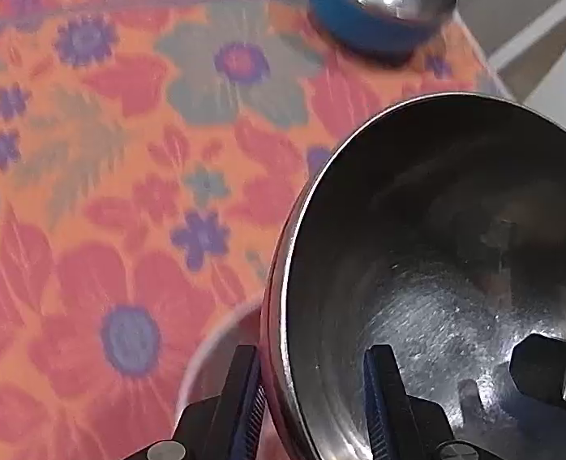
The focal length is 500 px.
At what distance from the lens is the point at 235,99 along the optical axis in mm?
324

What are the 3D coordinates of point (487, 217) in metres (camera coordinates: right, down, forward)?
(0.066, -0.004, 0.152)

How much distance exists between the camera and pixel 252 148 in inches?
12.05

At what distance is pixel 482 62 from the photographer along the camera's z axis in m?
0.412

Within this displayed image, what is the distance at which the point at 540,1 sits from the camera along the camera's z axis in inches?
54.38

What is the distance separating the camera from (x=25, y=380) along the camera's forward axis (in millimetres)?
210

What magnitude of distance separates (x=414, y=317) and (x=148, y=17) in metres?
0.307

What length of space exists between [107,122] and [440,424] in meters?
0.269

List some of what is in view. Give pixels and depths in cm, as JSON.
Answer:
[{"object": "flowered cloth", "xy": [8, 212], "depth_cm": 24.8}]

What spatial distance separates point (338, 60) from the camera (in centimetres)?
36.7

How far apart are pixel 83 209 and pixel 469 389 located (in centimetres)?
21.4

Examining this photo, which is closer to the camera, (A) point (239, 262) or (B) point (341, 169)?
(B) point (341, 169)

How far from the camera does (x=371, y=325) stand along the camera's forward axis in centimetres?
14.7

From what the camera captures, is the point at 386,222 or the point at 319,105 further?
the point at 319,105

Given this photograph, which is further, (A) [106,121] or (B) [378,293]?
(A) [106,121]

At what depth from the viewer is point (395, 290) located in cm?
15.1

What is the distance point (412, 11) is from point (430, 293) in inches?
11.83

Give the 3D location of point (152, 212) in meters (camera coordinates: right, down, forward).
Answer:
(-0.073, -0.010, 0.269)
